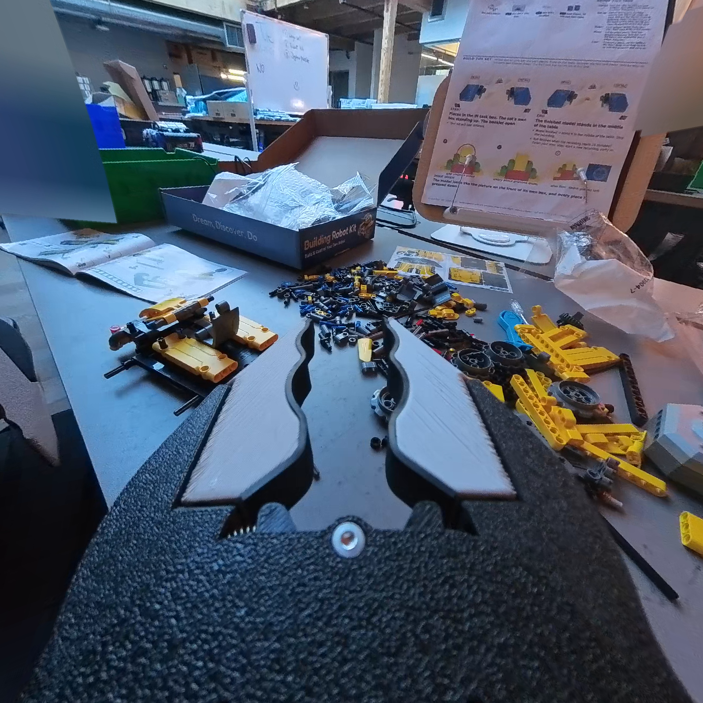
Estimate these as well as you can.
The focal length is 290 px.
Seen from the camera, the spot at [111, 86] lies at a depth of 50.5 in.
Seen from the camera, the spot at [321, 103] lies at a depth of 119.3 in.
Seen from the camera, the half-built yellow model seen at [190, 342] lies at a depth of 9.6 in.
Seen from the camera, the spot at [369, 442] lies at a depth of 8.5 in.
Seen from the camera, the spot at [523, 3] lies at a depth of 18.5 in.
